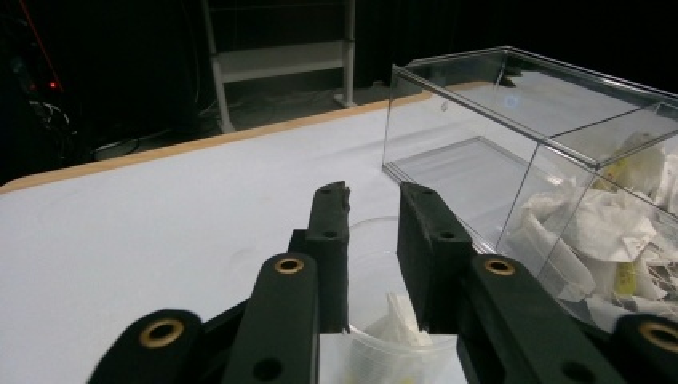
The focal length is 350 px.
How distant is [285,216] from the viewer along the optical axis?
315 millimetres

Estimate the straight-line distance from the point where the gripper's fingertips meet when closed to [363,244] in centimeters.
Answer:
6.0

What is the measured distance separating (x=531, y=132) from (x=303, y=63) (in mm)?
1773

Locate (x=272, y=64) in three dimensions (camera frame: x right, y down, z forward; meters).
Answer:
(-0.339, -0.649, 1.763)

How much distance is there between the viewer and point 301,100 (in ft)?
7.07

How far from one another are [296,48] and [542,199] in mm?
1765

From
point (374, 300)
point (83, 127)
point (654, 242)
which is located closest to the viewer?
point (374, 300)

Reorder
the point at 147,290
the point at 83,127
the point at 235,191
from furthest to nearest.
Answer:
1. the point at 83,127
2. the point at 235,191
3. the point at 147,290

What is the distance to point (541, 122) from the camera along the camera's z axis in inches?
14.10

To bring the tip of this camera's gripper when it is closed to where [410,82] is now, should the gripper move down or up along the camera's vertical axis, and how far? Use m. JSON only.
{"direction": "up", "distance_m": 0.101}

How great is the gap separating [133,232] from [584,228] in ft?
1.12

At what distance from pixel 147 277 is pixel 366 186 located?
8.17 inches

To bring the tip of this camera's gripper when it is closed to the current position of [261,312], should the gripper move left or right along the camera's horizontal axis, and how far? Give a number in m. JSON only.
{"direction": "left", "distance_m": 0.022}

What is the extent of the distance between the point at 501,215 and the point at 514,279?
202mm

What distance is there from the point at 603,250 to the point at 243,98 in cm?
213.9

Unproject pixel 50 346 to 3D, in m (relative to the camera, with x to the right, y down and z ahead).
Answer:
(-0.178, 0.095, 0.213)

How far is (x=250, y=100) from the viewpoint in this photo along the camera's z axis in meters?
2.14

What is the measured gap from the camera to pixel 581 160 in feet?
0.62

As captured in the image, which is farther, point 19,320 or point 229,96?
point 229,96

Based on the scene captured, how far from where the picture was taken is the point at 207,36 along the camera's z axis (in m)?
1.53

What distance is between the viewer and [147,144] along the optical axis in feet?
5.51

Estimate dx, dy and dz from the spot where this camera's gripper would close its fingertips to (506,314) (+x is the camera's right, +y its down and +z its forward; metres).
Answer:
(0.018, 0.013, -0.057)

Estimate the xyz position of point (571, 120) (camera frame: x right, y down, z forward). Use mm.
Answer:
(222, -69, 329)

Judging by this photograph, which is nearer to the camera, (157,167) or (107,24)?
(157,167)

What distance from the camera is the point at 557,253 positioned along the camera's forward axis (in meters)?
0.23

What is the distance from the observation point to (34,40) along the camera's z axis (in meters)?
1.34

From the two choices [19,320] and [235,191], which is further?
[235,191]
